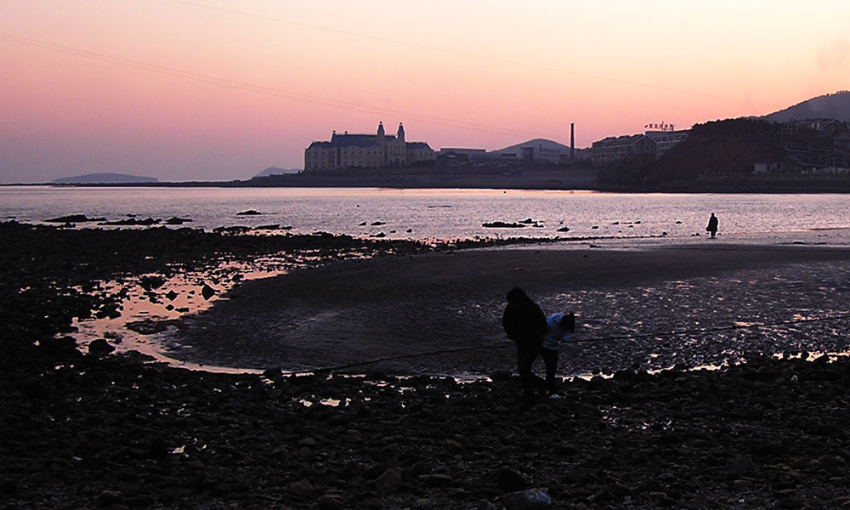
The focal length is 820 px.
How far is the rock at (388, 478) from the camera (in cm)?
784.0
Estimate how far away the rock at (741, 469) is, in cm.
793.8
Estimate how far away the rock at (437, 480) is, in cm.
784.8
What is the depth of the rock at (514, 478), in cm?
758.2
